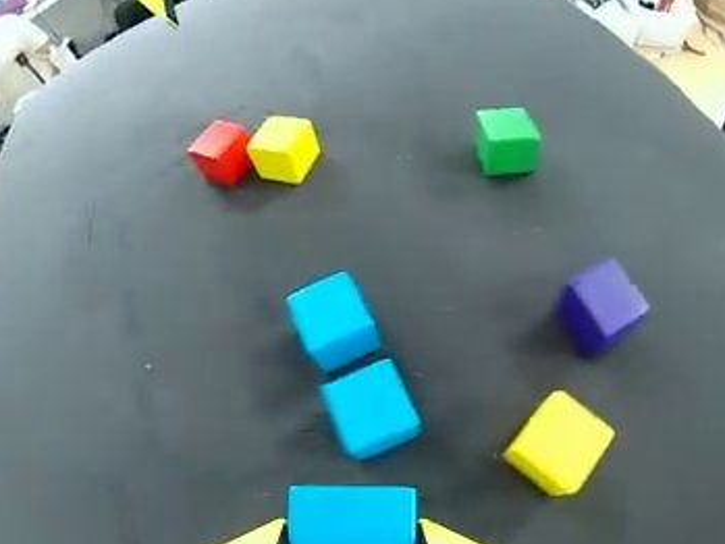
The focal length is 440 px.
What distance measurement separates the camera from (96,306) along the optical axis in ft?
0.84

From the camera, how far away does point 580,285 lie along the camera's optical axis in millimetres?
180

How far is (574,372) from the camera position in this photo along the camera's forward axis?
189 mm

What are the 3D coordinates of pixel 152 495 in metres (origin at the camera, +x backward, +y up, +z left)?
(-0.186, -0.111, 0.110)

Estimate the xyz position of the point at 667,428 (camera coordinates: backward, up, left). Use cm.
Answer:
(-16.7, -6.8, -15.2)

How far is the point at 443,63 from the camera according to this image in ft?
1.07

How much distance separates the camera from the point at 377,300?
8.81 inches

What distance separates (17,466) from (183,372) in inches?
5.98

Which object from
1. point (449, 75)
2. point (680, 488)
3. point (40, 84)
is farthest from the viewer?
point (40, 84)

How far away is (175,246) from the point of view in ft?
0.87

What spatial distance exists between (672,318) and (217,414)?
0.25 metres

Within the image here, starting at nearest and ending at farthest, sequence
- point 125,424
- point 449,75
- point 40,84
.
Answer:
point 125,424 → point 449,75 → point 40,84

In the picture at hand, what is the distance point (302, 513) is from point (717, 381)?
222 millimetres

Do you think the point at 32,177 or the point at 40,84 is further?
the point at 40,84

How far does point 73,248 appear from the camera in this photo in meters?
0.29

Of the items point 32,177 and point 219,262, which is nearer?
point 219,262

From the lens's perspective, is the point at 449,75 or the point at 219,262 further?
the point at 449,75

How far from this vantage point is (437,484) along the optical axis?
17.3 cm

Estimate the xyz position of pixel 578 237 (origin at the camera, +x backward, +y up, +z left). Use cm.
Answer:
(-22.7, 2.4, -12.1)

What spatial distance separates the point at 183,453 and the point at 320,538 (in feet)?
0.45

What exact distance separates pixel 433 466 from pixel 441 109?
235mm

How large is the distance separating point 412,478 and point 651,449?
0.12 meters

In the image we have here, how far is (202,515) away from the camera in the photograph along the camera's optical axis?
0.18 m
